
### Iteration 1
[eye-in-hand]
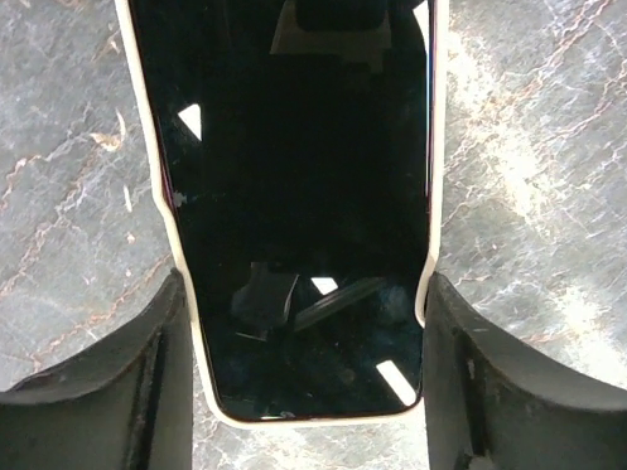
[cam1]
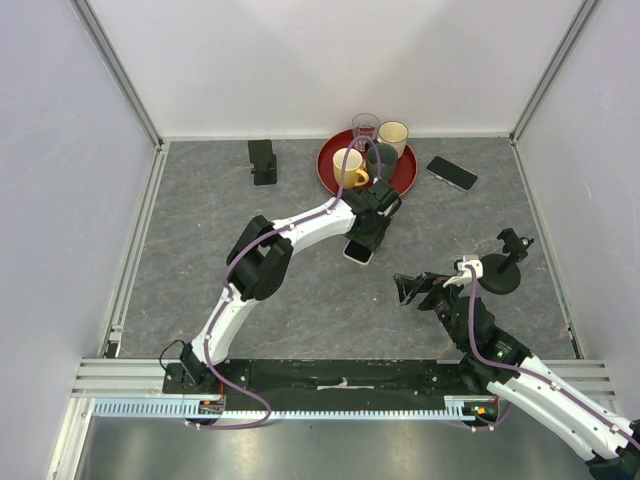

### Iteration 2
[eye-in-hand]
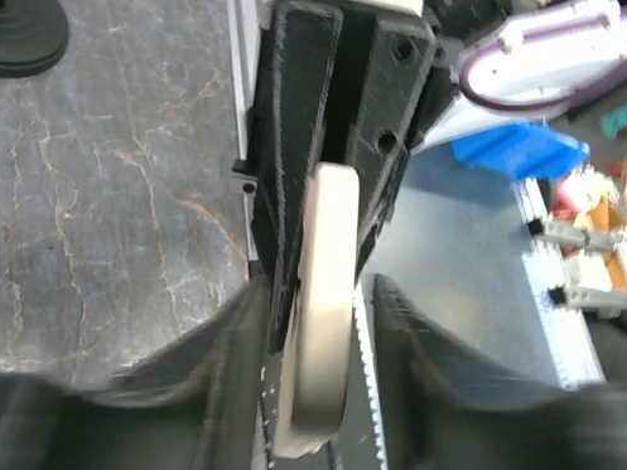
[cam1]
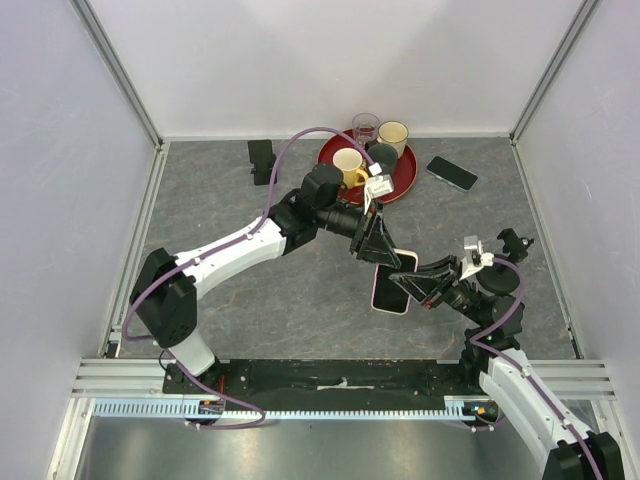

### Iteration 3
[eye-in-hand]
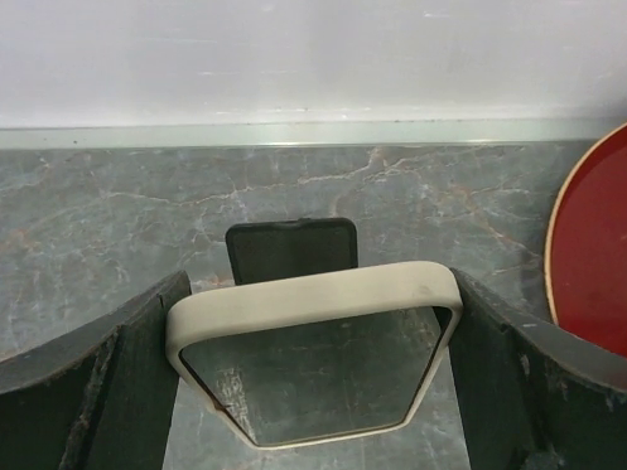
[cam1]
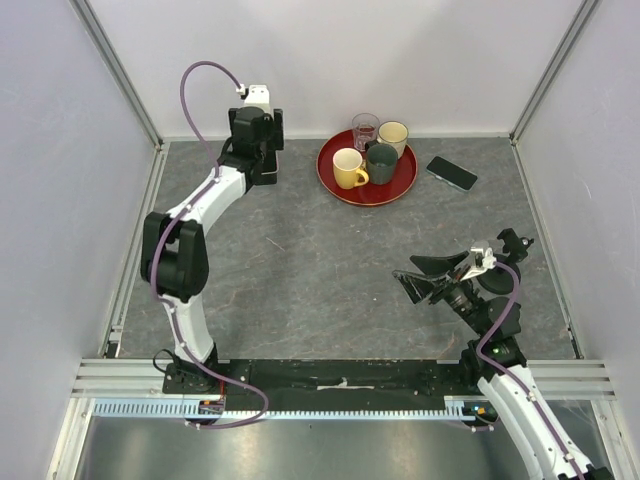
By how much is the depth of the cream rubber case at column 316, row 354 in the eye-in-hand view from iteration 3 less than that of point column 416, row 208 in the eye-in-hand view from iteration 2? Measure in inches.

19.5 in

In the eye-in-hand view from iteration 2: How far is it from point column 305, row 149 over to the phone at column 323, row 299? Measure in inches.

2.9 in

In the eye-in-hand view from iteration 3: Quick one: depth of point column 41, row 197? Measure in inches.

16.4 in

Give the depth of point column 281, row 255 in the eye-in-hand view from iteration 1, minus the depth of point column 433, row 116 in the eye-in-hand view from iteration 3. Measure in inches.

-10.5 in

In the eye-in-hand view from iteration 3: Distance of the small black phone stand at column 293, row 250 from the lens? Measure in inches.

10.1 in

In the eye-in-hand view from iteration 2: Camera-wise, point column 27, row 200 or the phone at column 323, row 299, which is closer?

the phone at column 323, row 299

